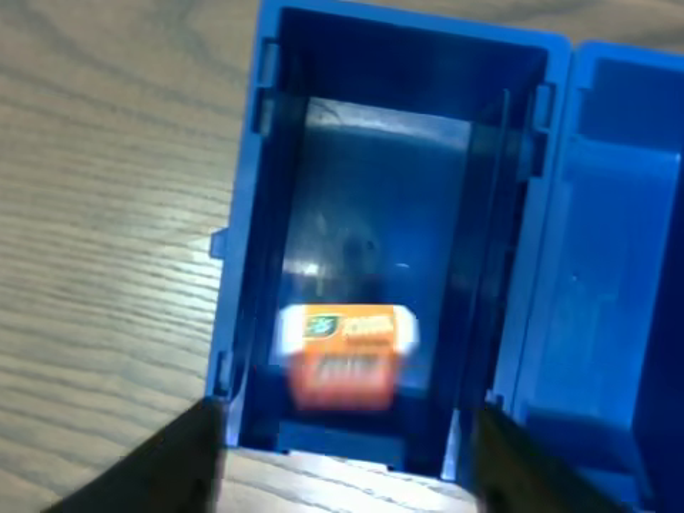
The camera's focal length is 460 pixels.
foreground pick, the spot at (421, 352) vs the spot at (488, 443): the spot at (488, 443)
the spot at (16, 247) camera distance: 227 millimeters
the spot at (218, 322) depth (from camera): 142 millimeters
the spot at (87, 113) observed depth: 226 millimeters
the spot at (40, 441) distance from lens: 230 millimeters
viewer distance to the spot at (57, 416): 229 millimeters
